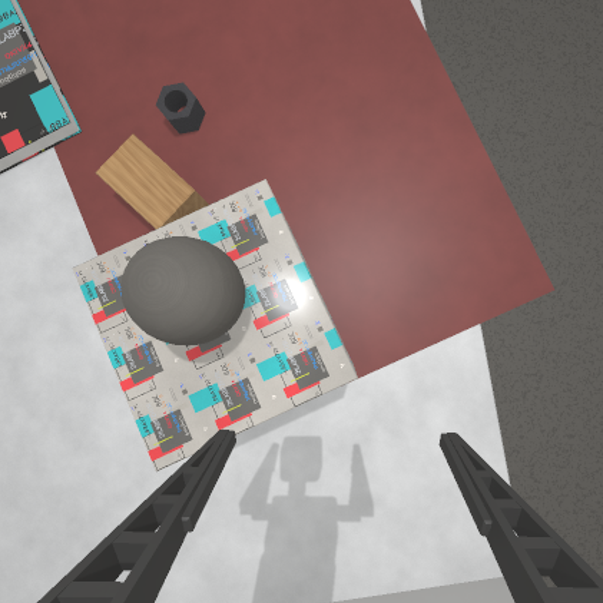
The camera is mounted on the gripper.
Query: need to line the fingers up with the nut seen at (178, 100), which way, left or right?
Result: I'd say left.
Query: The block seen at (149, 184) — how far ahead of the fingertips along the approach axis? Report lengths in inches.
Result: 9.1 in in the pointing direction.
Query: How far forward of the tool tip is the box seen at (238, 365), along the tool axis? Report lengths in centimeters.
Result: 10.6 cm from the fingertips.
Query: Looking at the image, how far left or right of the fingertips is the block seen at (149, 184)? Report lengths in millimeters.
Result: Close to 190 mm to the left.
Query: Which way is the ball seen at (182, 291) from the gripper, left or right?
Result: Left.
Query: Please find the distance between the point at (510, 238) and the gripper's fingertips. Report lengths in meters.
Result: Approximately 0.309 m.
